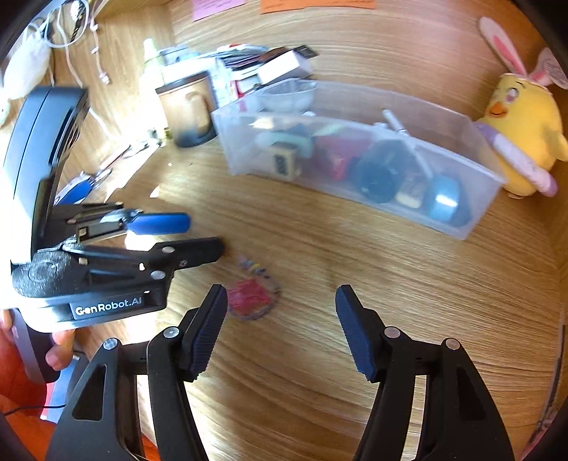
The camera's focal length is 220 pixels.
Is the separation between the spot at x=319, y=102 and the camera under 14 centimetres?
no

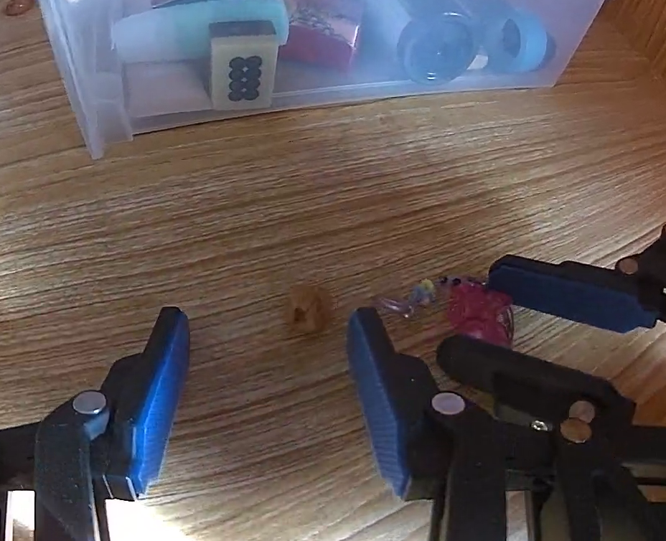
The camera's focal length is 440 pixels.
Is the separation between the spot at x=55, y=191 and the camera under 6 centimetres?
no

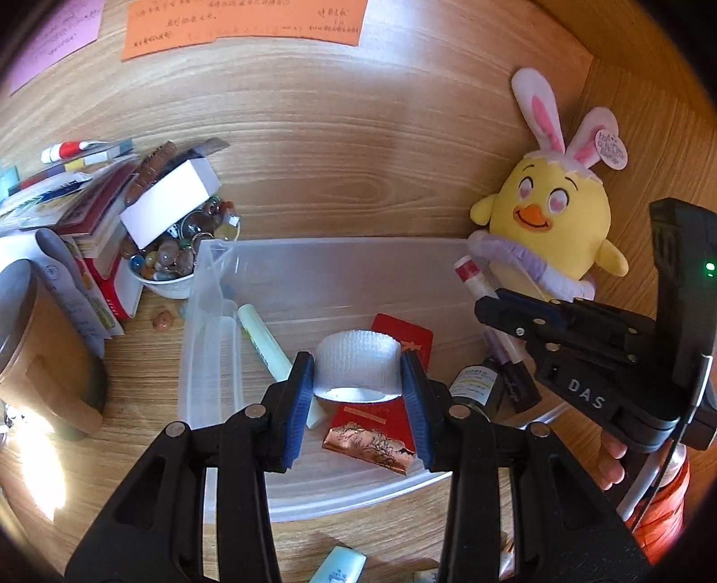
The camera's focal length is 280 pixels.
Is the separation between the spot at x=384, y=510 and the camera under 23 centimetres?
yes

